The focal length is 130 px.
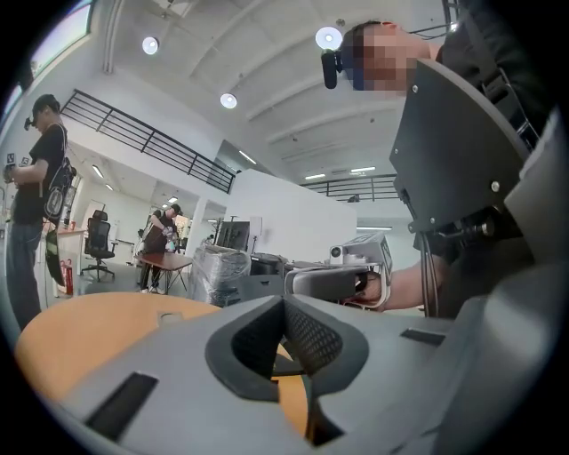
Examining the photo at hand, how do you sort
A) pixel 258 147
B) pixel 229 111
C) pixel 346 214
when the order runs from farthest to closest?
pixel 258 147 > pixel 229 111 > pixel 346 214

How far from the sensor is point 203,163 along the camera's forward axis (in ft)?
16.297

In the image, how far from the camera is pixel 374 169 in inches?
301.38

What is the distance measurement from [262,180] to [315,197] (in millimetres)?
2339

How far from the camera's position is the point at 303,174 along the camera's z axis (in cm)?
1022.0

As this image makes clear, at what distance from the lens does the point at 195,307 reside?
0.864 m

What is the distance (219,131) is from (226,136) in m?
0.446

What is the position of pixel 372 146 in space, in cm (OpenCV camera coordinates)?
(494.8, -437.0, 610.2)

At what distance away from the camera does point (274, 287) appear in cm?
151.6

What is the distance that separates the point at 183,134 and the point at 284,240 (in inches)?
234.28

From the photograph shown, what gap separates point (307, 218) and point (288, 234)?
0.699 meters

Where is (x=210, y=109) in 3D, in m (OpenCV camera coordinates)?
(-3.481, -5.401, 4.691)

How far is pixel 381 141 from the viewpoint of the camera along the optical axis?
5.546 m

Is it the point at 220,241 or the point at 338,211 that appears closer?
the point at 338,211

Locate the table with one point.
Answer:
[79, 324]

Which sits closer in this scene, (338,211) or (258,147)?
(338,211)

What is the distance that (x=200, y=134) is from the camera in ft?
15.678

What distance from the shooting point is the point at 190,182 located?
4.586 m
